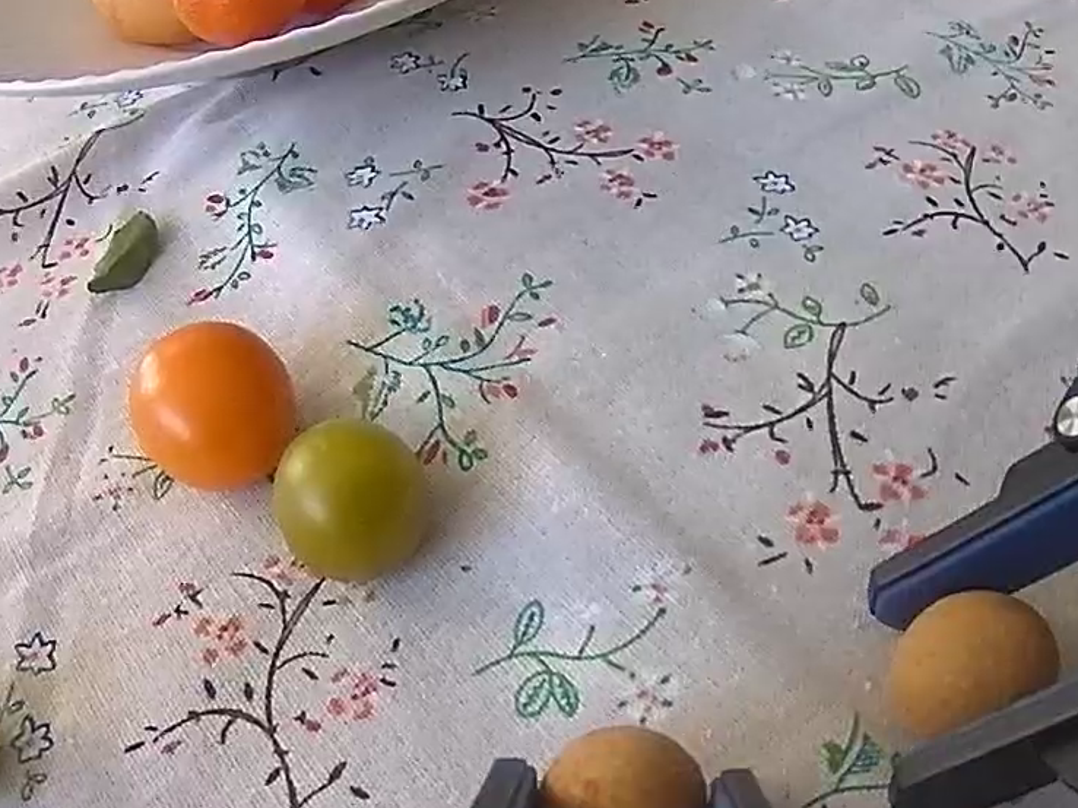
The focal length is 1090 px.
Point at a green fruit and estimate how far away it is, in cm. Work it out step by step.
Position in the image: (349, 487)
Edges: (350, 420), (350, 580)
Span in the image = 580 − 420 = 160 px
True span ≈ 2.8 cm
Depth = focal length × true span ÷ span in the image = 1090 × 2.8 ÷ 160 = 19.1 cm
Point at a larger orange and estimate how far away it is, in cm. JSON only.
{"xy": [212, 408], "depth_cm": 19.5}
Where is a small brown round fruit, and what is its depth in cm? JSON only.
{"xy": [625, 804], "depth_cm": 14.6}
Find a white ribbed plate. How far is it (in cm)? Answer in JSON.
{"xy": [0, 19], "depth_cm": 26.0}
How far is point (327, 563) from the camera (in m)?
0.187
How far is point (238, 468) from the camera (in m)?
0.199
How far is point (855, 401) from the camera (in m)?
0.216
